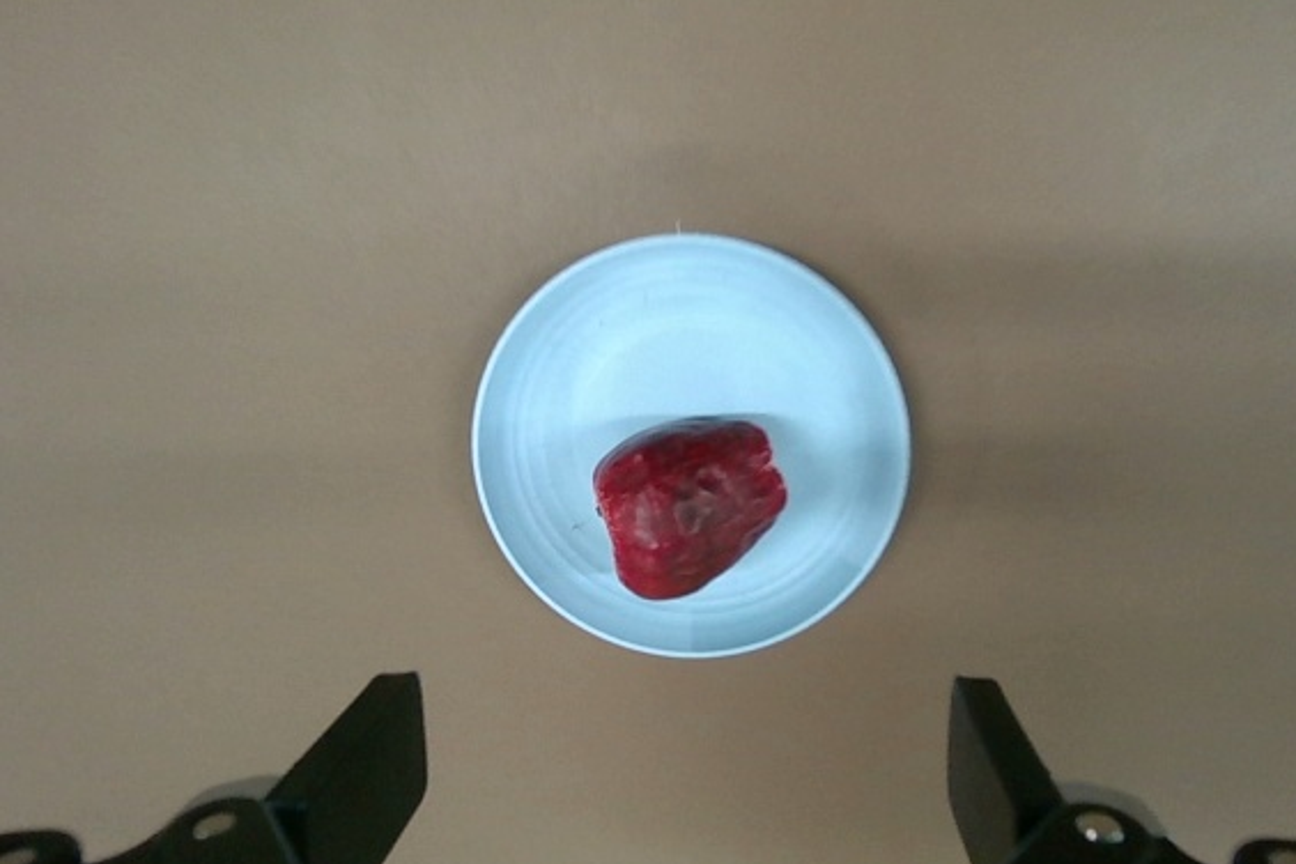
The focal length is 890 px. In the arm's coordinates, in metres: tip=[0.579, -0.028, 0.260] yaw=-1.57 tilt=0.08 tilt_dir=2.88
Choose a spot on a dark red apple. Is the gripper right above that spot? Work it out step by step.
Dark red apple: at (692, 488)
Where the gripper would land: (729, 456)
Gap right in the image: about -0.015 m
Gap up in the image: about -0.010 m
Image right, in the arm's axes = (cos(yaw), sin(yaw)) = (cos(-1.57), sin(-1.57)) = (0.001, -1.000)
Image up, in the arm's axes = (-sin(yaw), cos(yaw)) = (1.000, 0.001)
Move = gap right * image right + gap up * image up = -0.015 * (0.001, -1.000) + (-0.010) * (1.000, 0.001) = (-0.010, 0.015) m
New position = tip + move = (0.579, -0.028) + (-0.010, 0.015) = (0.569, -0.013) m
Length of the move = sqrt((-0.010)^2 + 0.015^2) = 0.018 m
Lined up (within 0.02 m)? 0.018 < 0.02, so yes
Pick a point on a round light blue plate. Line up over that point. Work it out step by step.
Round light blue plate: at (667, 327)
Where the gripper would land: (729, 456)
Gap right in the image: about -0.030 m
Gap up in the image: about 0.052 m
Image right, in the arm's axes = (cos(yaw), sin(yaw)) = (cos(-1.57), sin(-1.57)) = (0.001, -1.000)
Image up, in the arm's axes = (-sin(yaw), cos(yaw)) = (1.000, 0.001)
Move = gap right * image right + gap up * image up = -0.030 * (0.001, -1.000) + 0.052 * (1.000, 0.001) = (0.052, 0.030) m
New position = tip + move = (0.579, -0.028) + (0.052, 0.030) = (0.631, 0.002) m
Length of the move = sqrt(0.052^2 + 0.030^2) = 0.060 m
Lined up before the move (within 0.02 m)? 0.060 >= 0.02, so no
